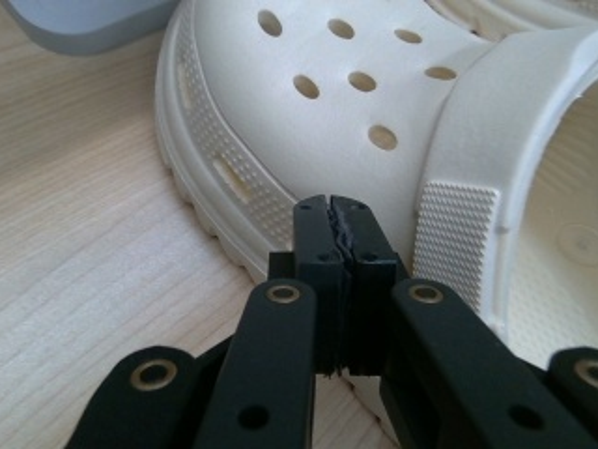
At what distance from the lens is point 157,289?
5.75 inches

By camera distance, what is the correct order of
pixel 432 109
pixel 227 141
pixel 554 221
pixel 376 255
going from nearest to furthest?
1. pixel 376 255
2. pixel 432 109
3. pixel 227 141
4. pixel 554 221

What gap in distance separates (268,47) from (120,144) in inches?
3.02

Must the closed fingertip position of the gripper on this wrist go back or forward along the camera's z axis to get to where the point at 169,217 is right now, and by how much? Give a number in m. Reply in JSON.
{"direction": "forward", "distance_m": 0.044}

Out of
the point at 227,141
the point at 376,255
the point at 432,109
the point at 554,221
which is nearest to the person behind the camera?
the point at 376,255

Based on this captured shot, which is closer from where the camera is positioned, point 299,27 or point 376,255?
point 376,255

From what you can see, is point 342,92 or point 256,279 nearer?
point 342,92

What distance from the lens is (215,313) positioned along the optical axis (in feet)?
0.489

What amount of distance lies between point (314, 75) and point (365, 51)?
18mm

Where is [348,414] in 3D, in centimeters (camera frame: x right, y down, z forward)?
(1.8, 7.0, 15.1)

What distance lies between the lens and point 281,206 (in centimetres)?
12.2

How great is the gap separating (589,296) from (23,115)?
8.74 inches

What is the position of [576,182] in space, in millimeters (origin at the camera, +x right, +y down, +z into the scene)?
(91, -14, 135)

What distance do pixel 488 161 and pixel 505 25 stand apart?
215mm

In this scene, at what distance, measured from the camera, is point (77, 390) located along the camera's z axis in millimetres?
128

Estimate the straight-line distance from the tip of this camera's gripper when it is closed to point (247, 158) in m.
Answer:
0.033

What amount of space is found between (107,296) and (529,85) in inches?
5.50

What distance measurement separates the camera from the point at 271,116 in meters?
0.117

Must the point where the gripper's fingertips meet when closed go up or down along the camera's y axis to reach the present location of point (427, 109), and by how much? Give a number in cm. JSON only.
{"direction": "up", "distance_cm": 3.2}

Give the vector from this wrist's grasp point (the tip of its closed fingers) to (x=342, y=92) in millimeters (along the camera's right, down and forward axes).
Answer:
(6, -39, 4)

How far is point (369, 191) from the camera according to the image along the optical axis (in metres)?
0.107

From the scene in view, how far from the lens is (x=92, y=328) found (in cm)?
13.6

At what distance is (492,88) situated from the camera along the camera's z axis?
9.3cm

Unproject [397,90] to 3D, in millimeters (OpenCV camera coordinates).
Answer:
(27, -37, 113)

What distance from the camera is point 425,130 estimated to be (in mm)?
104

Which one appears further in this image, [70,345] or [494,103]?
[70,345]

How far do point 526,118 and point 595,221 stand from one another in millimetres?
75
